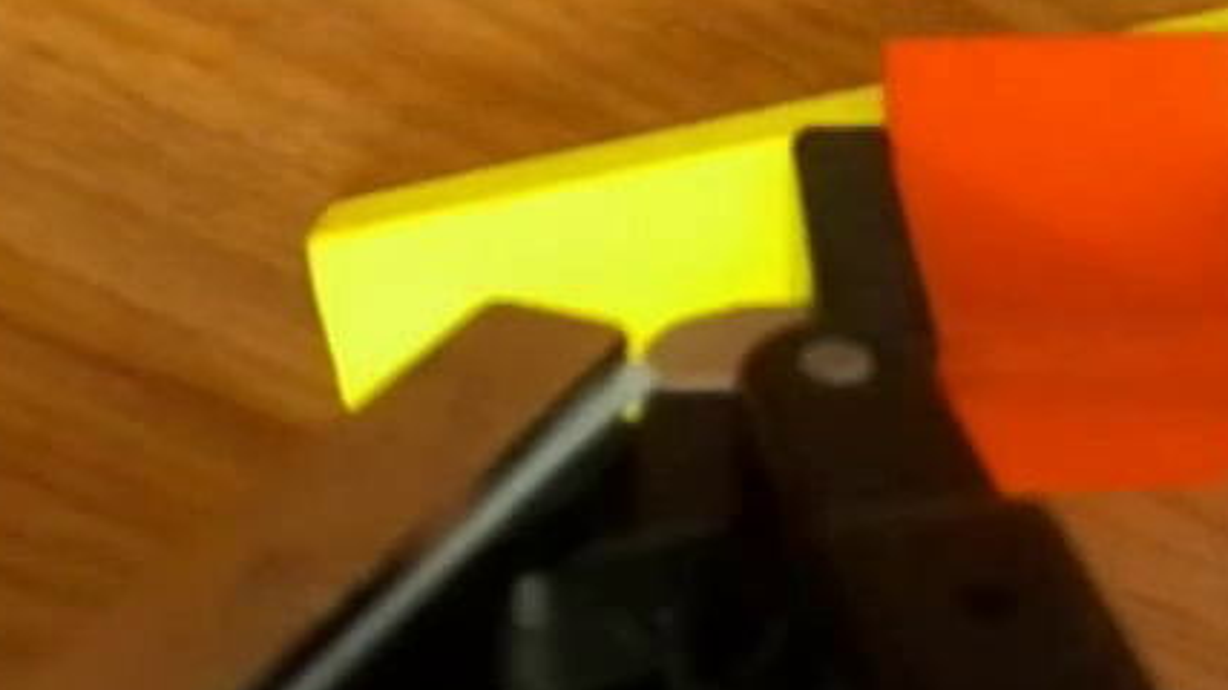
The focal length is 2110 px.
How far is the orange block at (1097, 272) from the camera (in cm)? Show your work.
Actual span ≈ 3.5 cm
Opposite edges: (1060, 40), (1132, 486)
Span in the image = sqrt((1132 - 1060)^2 + (486 - 40)^2) = 452 px
Distance = focal length * actual span / span in the image = 2110 * 3.5 / 452 = 16.3 cm
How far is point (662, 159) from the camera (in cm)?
18.6
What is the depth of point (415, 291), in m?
0.186
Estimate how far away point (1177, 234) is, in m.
0.158
